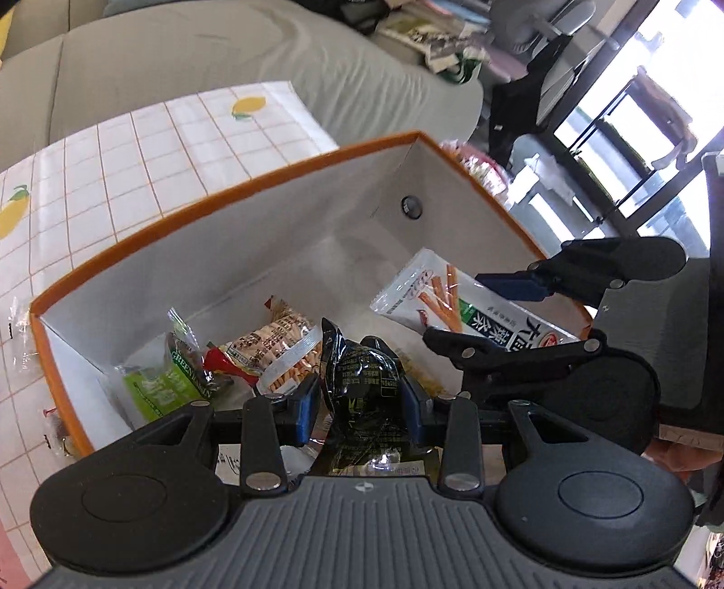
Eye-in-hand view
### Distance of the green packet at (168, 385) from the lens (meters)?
0.180 m.

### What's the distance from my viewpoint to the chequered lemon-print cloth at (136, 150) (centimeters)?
29.3 cm.

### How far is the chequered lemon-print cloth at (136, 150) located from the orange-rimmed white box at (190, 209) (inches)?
10.1 in.

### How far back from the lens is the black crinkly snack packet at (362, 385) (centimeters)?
13.2 cm.

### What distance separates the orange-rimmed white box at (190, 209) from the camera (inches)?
5.9 in.

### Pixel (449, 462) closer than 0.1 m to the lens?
Yes.

